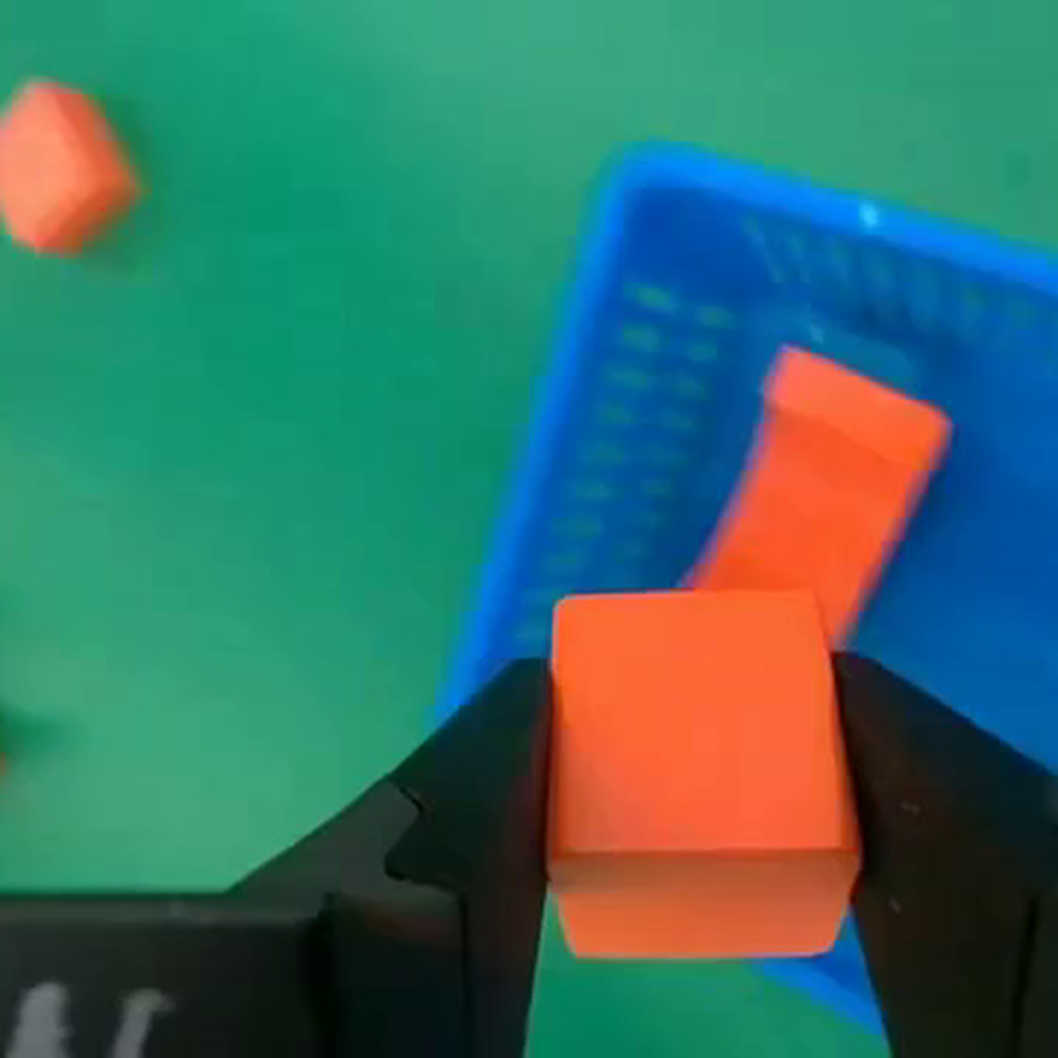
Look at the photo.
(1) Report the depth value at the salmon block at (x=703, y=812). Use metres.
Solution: Roughly 0.083 m.
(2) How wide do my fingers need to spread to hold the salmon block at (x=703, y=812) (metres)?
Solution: About 0.027 m, judging by the image.
